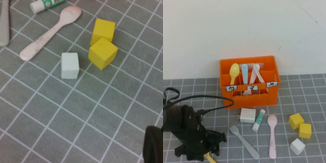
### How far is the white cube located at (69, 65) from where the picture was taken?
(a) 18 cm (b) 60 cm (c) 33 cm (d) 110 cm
(c) 33 cm

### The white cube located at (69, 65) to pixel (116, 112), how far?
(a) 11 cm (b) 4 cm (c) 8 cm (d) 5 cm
(a) 11 cm

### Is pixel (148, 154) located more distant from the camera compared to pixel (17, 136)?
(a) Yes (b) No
(b) No

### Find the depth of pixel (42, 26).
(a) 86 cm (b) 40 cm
(b) 40 cm

